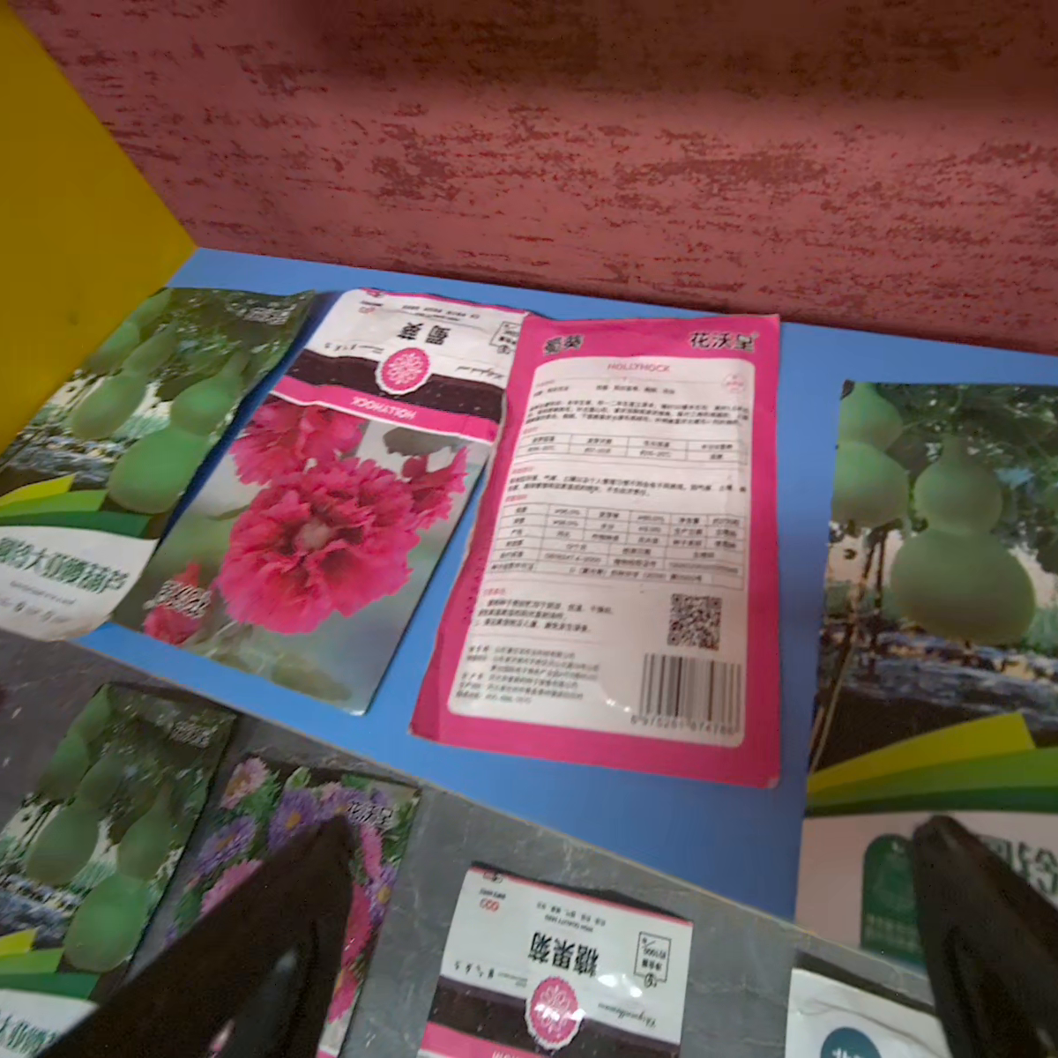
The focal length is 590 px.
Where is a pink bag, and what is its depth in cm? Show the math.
Location: (610, 548)
Edges: (593, 765), (650, 320)
Apparent span = √((650 - 593)² + (765 - 320)²) = 449 px
Real span ≈ 16.7 cm
Distance = focal length × real span / apparent span = 590 × 16.7 / 449 = 21.9 cm
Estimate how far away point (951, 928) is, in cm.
8.2
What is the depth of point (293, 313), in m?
0.289
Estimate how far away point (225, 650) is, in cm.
20.7
